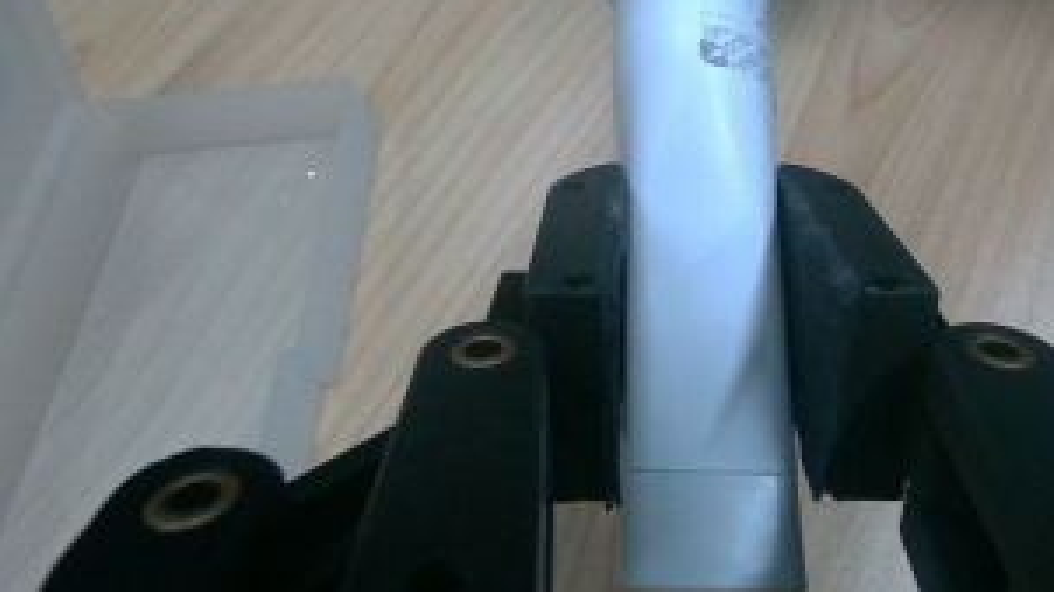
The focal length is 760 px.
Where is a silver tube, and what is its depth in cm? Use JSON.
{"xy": [698, 260], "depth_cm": 8.8}
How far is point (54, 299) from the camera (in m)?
0.181
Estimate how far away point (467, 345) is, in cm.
7.3
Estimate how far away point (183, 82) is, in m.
0.224
